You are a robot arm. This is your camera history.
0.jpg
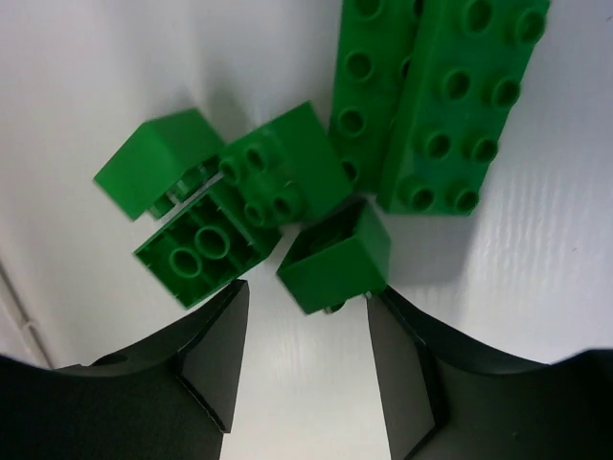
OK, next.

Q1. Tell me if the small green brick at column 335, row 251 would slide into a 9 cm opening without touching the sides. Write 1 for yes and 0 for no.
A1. 1

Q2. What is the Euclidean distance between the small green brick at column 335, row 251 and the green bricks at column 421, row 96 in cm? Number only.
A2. 5.1

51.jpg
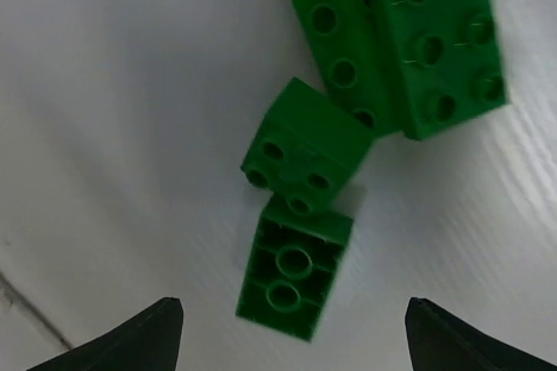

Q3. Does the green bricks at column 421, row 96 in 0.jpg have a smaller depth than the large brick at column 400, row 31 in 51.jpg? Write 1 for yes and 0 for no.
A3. 1

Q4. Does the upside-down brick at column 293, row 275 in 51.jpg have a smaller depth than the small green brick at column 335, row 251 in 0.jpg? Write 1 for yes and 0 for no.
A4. 0

